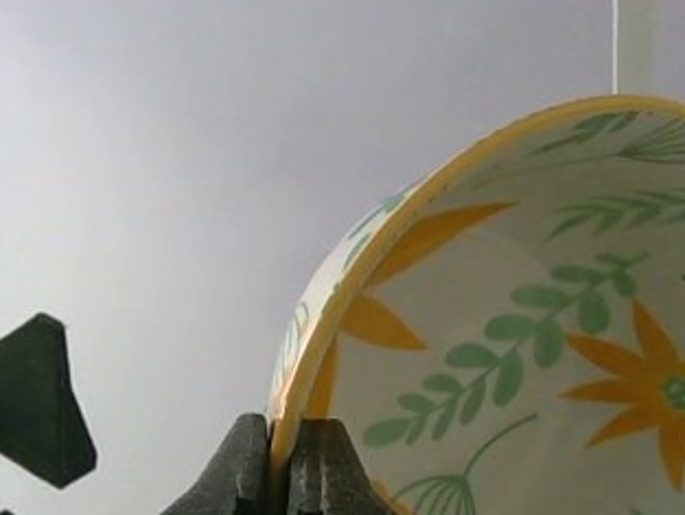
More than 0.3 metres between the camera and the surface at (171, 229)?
yes
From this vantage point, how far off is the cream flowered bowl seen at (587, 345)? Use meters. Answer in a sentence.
From where the picture was taken, the cream flowered bowl seen at (587, 345) is about 0.199 metres away.
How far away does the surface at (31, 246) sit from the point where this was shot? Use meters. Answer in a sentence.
The camera's distance to the surface at (31, 246) comes out to 0.663 metres.
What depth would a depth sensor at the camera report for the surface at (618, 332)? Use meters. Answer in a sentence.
In this image, the depth of the surface at (618, 332) is roughly 0.198 metres.
